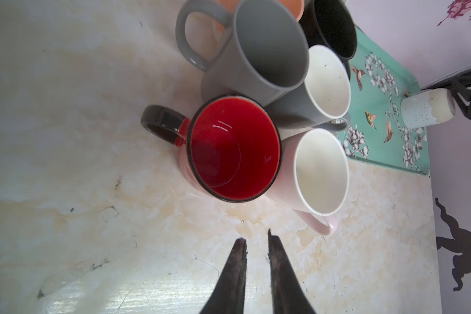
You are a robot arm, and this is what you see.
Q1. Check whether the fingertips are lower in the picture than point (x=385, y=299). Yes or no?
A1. No.

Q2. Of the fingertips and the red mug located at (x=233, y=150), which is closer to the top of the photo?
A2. The red mug located at (x=233, y=150) is closer to the top edge than the fingertips.

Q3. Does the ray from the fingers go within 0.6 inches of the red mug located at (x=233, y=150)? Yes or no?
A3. no

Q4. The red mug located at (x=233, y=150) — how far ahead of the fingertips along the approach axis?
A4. Something like 14.7 centimetres.

